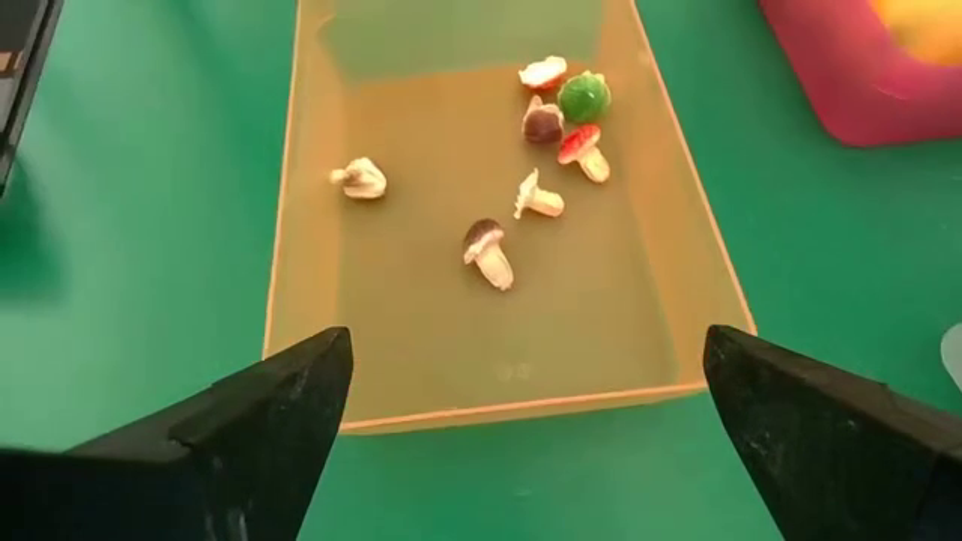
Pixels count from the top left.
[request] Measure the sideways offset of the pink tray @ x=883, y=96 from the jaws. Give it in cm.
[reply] right by 20.2 cm
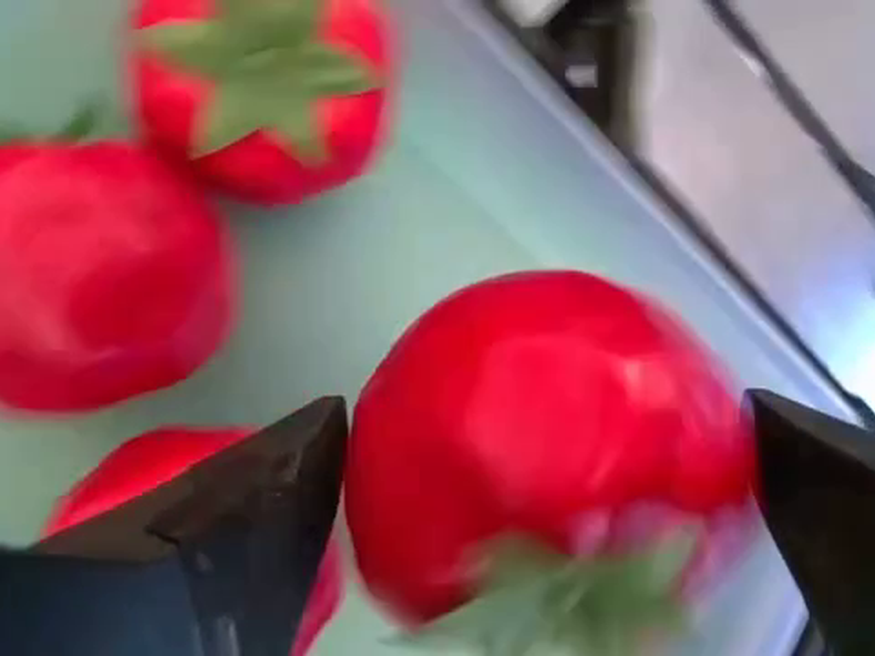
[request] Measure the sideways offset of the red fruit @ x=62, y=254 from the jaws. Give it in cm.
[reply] left by 9.1 cm
